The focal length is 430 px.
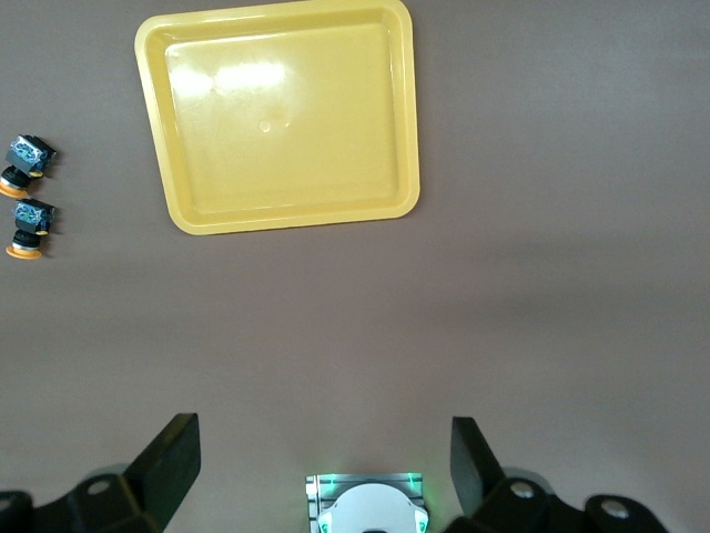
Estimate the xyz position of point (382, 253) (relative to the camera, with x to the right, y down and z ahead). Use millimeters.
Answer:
(35, -21, 613)

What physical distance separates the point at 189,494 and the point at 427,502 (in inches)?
16.18

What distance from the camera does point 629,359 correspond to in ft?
2.162

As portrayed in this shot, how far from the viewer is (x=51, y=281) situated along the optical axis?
62.6cm

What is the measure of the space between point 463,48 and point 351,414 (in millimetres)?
552

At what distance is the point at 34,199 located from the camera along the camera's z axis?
59.3cm

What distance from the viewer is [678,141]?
568 millimetres

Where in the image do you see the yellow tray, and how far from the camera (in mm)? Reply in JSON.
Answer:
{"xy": [404, 205], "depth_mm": 573}

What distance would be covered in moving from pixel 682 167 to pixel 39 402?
1022mm

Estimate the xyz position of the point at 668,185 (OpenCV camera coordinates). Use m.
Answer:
(0.427, -0.113, 0.585)

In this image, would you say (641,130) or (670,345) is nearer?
(641,130)

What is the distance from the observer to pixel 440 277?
24.49 inches

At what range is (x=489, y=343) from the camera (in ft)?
2.138

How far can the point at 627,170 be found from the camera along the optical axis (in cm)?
57.9

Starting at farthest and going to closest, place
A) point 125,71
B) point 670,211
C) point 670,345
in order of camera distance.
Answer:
1. point 670,345
2. point 670,211
3. point 125,71

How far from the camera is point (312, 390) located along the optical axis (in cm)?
67.4

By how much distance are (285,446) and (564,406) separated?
1.494 feet

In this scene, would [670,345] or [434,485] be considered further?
[434,485]
